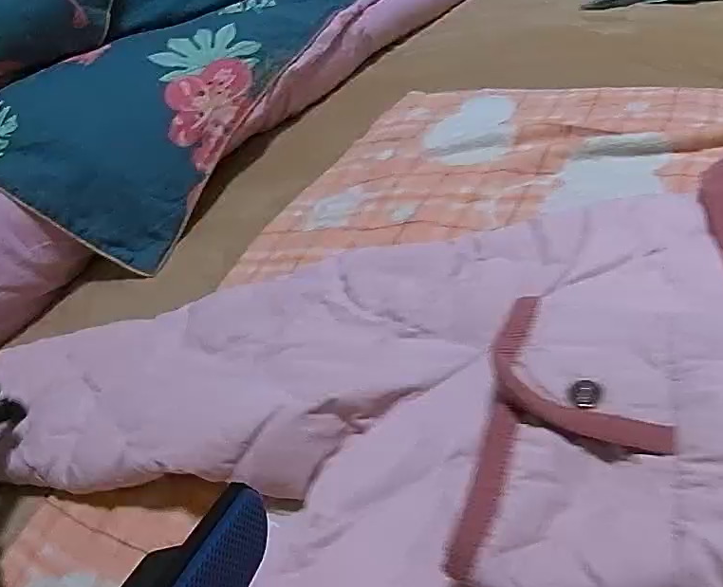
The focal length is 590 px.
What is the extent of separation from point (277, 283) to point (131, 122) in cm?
32.4

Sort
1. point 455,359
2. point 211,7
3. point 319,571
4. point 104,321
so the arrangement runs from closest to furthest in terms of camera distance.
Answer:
1. point 319,571
2. point 455,359
3. point 104,321
4. point 211,7

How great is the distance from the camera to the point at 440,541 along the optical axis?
0.213 metres

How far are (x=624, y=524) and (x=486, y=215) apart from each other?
305mm

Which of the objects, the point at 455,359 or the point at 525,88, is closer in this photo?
the point at 455,359

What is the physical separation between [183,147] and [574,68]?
0.458 metres

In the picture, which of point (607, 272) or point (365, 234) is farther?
point (365, 234)

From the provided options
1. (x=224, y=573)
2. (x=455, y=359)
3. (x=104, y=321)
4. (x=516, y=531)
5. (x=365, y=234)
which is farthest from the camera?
(x=104, y=321)

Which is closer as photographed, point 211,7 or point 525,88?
point 525,88

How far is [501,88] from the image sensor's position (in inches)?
24.50

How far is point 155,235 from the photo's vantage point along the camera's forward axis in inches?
23.16

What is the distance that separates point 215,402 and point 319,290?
10.2 centimetres

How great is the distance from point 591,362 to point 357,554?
0.412 ft

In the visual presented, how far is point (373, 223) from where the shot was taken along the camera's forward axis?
19.09 inches

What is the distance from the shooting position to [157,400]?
1.101ft

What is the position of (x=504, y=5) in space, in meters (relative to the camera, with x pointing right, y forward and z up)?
(0.237, 0.969, 0.542)

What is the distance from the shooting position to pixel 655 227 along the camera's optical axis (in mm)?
321

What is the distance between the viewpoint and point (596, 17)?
0.784 meters

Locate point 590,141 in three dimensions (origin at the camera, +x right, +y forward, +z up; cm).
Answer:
(19.2, 46.4, 13.4)

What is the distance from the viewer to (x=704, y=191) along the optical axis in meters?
0.321

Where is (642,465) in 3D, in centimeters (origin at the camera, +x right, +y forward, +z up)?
(10.1, 18.9, -6.3)

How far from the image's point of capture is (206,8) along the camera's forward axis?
0.867 meters

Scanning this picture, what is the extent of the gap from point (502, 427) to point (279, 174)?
0.486 meters
